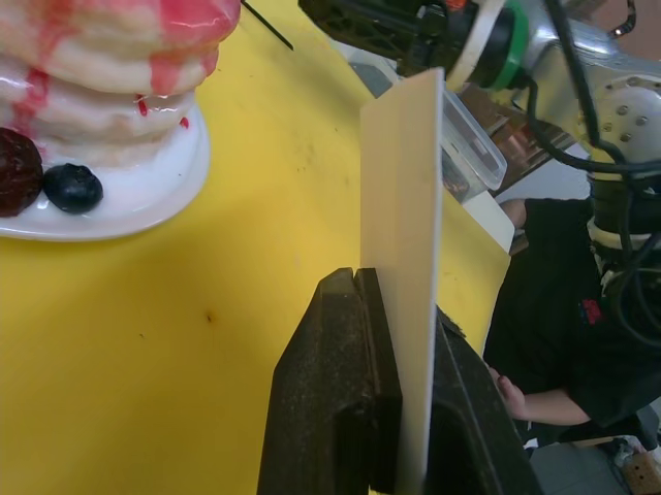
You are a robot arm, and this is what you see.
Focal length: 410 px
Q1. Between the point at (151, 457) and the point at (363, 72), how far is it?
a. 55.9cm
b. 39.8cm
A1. b

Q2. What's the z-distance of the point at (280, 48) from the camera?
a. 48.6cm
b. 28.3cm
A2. b

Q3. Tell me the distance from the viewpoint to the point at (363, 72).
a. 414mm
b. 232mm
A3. a

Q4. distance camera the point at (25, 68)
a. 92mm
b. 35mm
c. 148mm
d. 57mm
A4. a

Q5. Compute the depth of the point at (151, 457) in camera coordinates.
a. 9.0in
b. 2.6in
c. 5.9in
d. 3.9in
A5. d

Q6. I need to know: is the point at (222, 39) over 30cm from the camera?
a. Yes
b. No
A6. b

